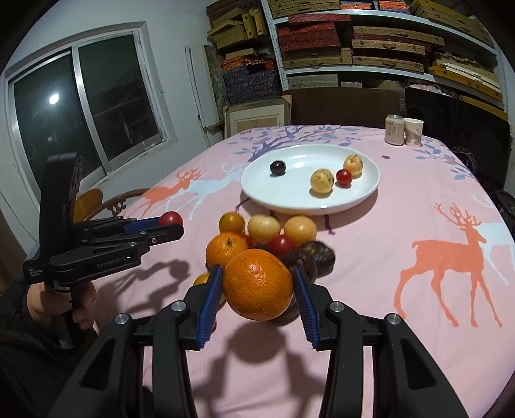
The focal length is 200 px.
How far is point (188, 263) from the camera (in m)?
0.258
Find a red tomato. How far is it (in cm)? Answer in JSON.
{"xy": [169, 218], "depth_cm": 20.6}
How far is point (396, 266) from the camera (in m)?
0.187
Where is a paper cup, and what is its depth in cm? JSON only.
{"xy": [412, 125], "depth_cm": 41.0}
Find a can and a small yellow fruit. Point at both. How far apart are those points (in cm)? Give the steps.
Can: pixel (394, 123), depth ≈ 43.6 cm
Small yellow fruit: pixel (322, 179), depth ≈ 29.4 cm
Offset across the image ≈ 37.3 cm
Depth offset = 43.6 − 29.4 = 14.2 cm
Distance = √(offset across the image² + depth offset²) = √(37.3² + 14.2²) = 39.9 cm
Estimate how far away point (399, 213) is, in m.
0.254
